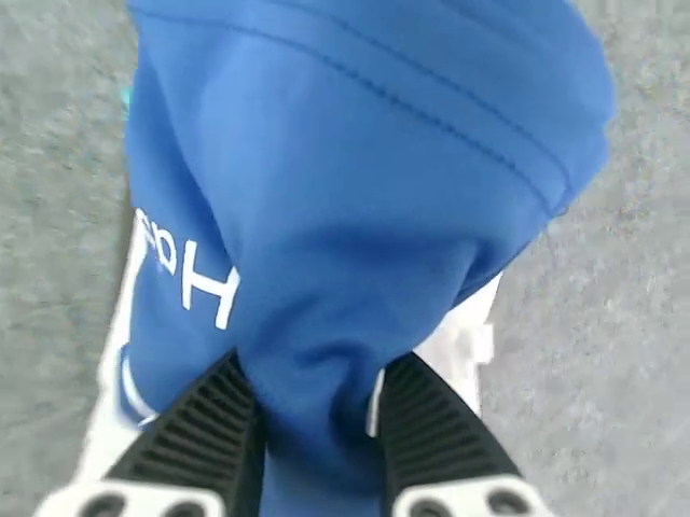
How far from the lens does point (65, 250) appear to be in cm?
21.3

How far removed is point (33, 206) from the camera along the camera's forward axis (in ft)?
0.686

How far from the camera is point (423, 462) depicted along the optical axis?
0.281 feet

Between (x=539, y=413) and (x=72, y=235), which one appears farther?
(x=539, y=413)

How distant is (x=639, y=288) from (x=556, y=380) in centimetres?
7.9

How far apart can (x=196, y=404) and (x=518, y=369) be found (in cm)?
22.3

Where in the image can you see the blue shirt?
(356, 194)

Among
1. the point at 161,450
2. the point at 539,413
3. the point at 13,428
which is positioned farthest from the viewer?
the point at 539,413

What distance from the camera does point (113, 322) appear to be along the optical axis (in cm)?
21.8

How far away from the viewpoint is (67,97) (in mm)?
212

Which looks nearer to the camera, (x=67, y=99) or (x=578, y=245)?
(x=67, y=99)

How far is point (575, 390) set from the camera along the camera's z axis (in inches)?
11.40

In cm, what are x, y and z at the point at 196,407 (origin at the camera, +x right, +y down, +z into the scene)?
(-3.1, 2.9, 9.5)

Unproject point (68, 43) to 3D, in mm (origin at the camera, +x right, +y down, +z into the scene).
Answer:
(-126, -94, 212)

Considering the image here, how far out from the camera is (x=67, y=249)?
213mm

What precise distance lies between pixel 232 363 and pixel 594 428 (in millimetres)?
264

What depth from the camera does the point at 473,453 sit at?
0.086 meters

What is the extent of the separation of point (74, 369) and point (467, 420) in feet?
0.623
